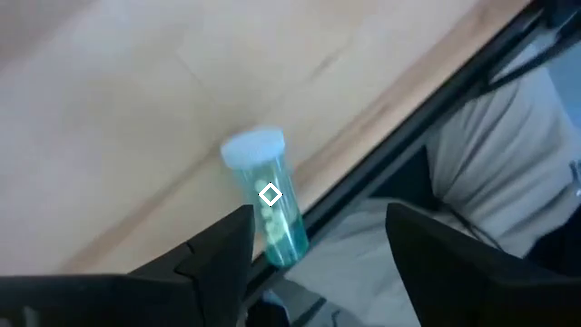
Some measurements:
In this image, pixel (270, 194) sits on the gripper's left.
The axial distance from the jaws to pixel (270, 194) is 2.9 centimetres.
